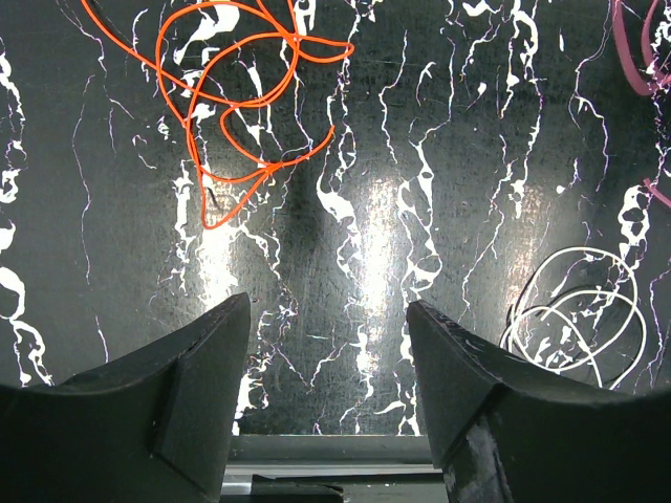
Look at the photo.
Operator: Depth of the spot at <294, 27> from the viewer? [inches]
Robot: 9.7 inches.
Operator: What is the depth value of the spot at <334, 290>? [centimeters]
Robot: 28.6 centimeters.
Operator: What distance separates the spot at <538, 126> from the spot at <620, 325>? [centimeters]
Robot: 16.9 centimeters.
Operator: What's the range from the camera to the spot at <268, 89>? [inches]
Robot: 10.0 inches.
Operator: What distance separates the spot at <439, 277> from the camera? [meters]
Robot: 0.291 meters.
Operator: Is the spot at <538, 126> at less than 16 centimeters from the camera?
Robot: No.
